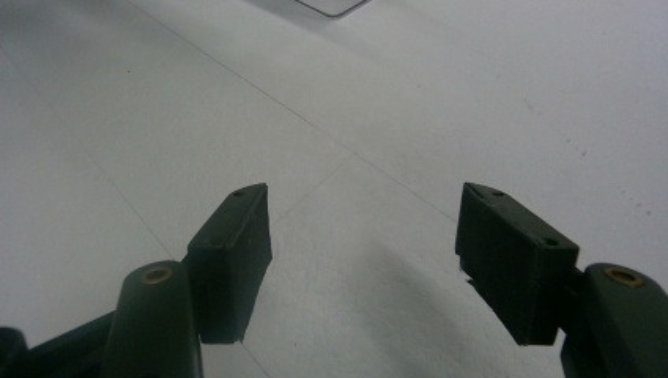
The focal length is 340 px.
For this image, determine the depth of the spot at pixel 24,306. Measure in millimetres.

139 mm

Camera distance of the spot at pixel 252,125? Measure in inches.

7.4 in

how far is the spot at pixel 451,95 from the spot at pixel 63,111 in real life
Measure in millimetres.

228 mm

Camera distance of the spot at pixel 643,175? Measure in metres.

0.155 m

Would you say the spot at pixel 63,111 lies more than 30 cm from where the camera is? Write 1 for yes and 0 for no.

0

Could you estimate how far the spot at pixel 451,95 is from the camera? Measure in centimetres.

19.2 cm

